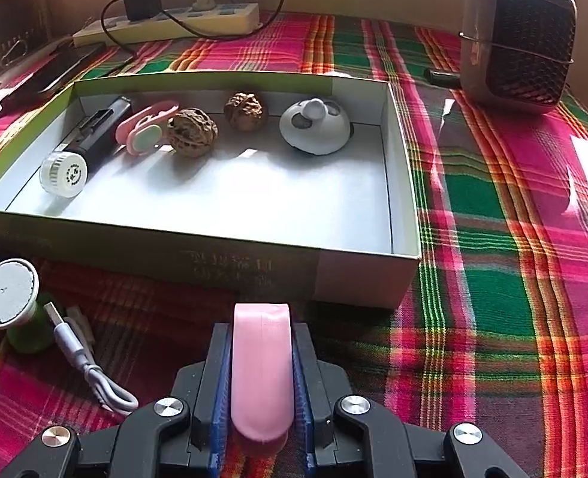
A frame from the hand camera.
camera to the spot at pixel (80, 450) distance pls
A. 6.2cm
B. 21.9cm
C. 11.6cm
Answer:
A. 6.2cm
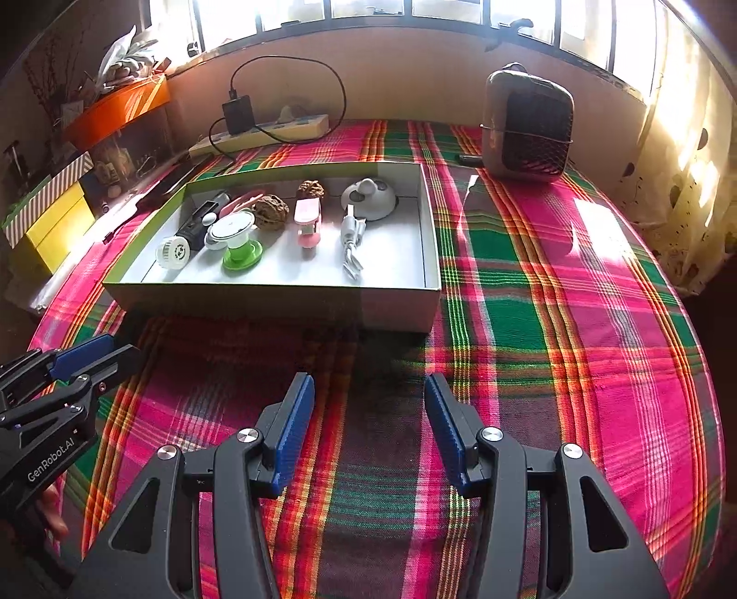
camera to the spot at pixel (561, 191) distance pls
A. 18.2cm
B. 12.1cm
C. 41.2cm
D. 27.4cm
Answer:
D. 27.4cm
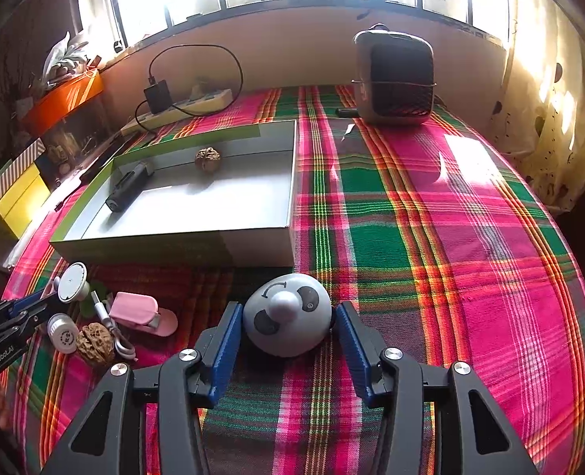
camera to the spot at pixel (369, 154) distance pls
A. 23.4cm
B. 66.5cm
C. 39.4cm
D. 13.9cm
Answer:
A. 23.4cm
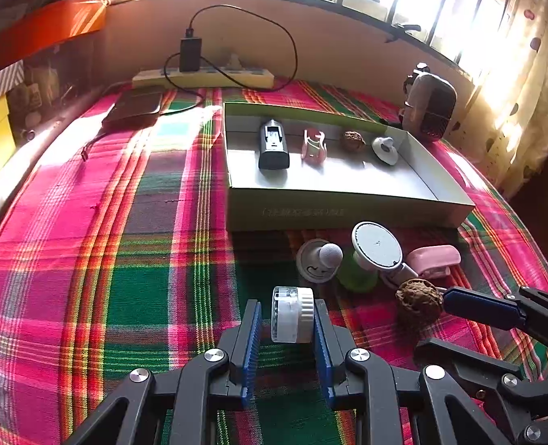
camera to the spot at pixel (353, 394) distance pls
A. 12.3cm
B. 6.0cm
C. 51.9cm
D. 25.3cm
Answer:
B. 6.0cm
